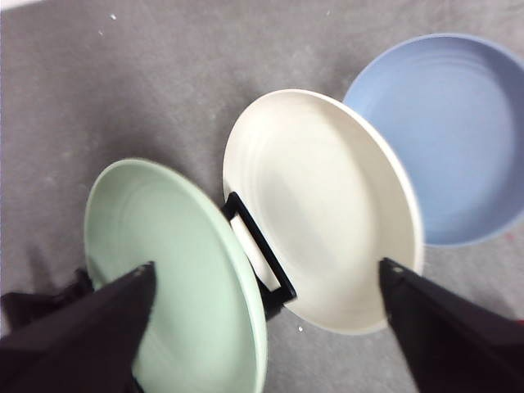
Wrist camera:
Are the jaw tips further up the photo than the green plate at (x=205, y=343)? Yes.
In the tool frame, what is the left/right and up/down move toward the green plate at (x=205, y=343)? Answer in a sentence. You point straight at the green plate at (x=205, y=343) after moving 4.8 centimetres to the left and 13.1 centimetres down.
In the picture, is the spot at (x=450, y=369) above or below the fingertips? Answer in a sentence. The spot at (x=450, y=369) appears below the fingertips in the picture.
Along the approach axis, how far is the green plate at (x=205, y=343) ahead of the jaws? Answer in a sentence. The along-axis distance from the fingertips to the green plate at (x=205, y=343) works out to 11.1 centimetres.
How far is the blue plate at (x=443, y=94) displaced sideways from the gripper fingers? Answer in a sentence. The lateral move that lines the hand up with the blue plate at (x=443, y=94) is 16.8 centimetres to the right.
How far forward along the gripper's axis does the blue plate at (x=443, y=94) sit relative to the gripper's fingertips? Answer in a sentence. Measured along the approach axis, the fingertips are short of the blue plate at (x=443, y=94) by 25.6 centimetres.
